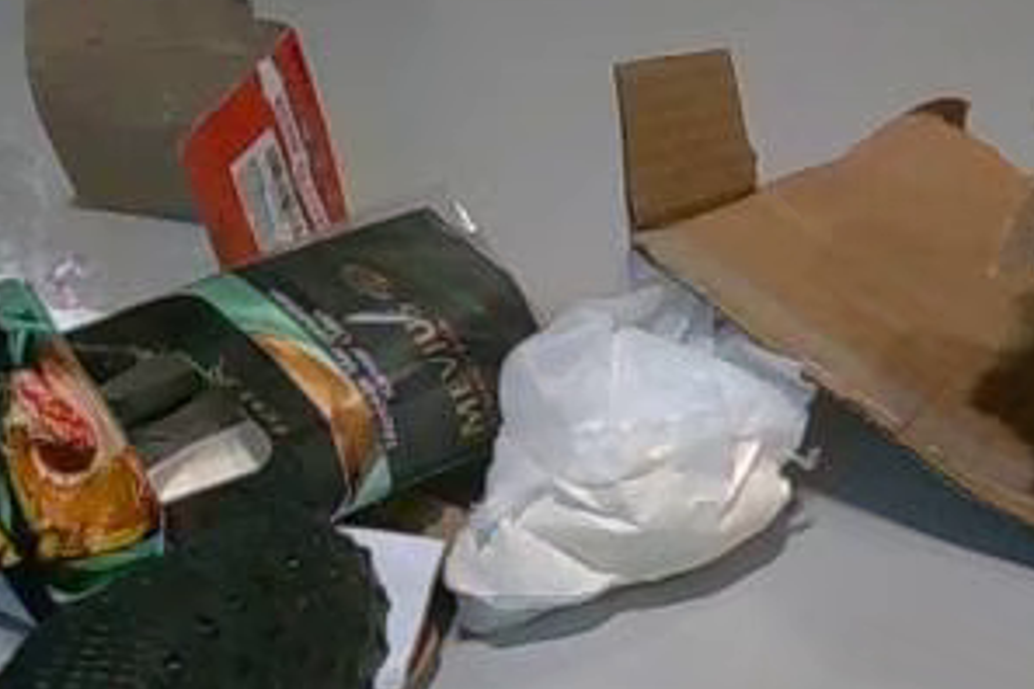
Do you know how wide the white tissue wad at pixel <656, 429> is?
[1] 9 cm
[2] 5 cm
=> 2
